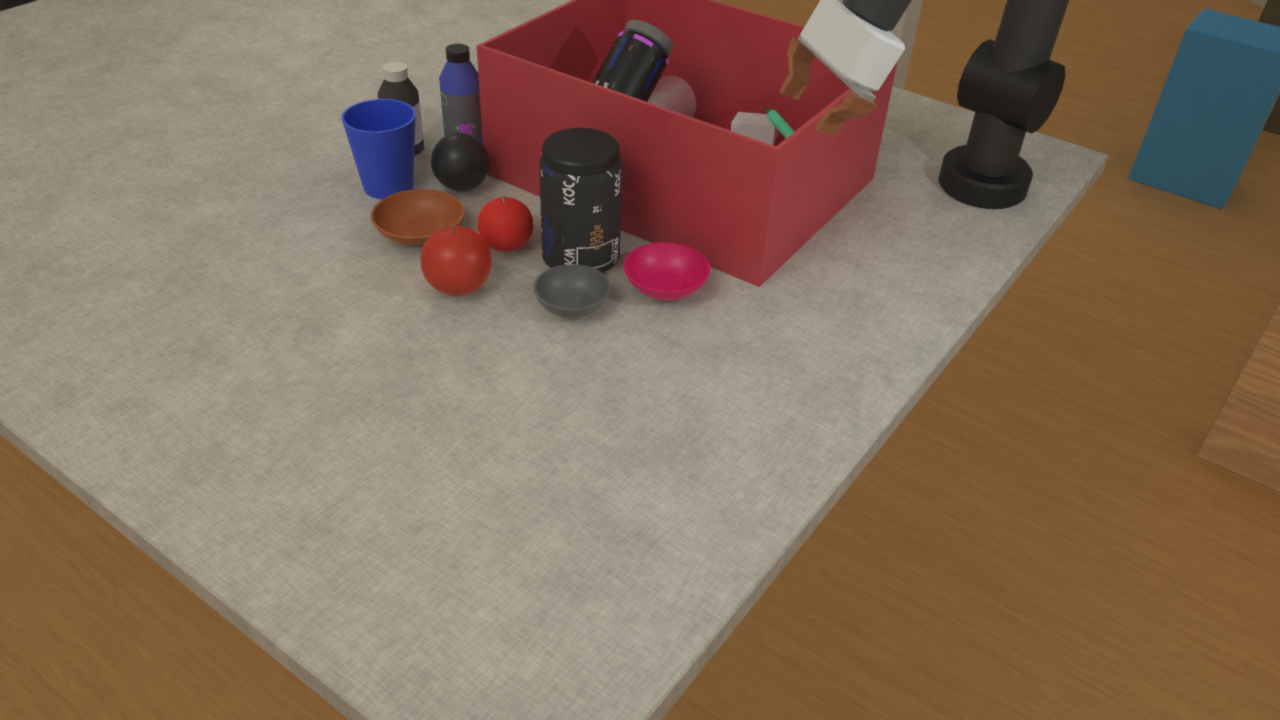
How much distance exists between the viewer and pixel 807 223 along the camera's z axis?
1.195 metres

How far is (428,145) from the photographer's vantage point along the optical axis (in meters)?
1.362

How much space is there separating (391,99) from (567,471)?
0.580 m

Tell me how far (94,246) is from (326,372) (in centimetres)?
36.7

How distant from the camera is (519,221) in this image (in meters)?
1.145

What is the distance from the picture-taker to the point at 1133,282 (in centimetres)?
269.5

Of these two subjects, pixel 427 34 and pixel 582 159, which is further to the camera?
pixel 427 34

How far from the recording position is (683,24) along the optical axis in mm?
1376

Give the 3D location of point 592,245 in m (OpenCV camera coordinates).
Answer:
(-0.051, -0.124, 1.115)

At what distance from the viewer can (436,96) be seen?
147.2 centimetres

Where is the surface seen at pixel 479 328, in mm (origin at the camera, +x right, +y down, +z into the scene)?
(-167, -33, 1071)

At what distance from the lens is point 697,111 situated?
1438mm

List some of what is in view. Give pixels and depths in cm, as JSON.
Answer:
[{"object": "jar", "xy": [580, 198], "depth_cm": 107.5}, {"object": "bowl", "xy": [571, 290], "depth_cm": 112.0}]

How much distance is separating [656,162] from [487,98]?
24.4cm

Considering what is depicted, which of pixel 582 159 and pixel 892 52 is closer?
pixel 892 52

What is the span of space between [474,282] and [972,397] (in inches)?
61.16

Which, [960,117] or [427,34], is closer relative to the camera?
[960,117]

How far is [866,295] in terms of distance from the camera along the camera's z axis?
114.1 cm
